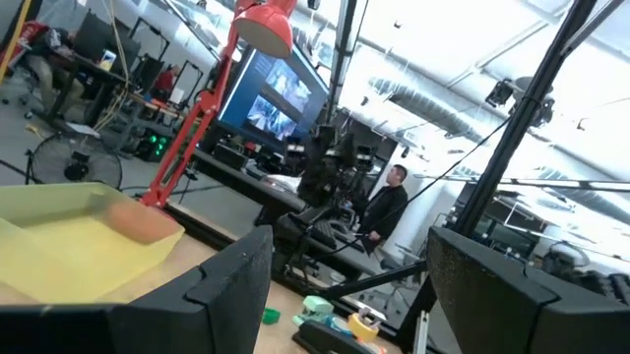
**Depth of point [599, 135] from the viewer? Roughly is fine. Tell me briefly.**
The camera is 3.8m from point [599, 135].

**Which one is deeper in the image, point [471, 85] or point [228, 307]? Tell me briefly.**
Point [471, 85] lies farther out.

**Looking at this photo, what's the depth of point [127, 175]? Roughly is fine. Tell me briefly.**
3.5m.

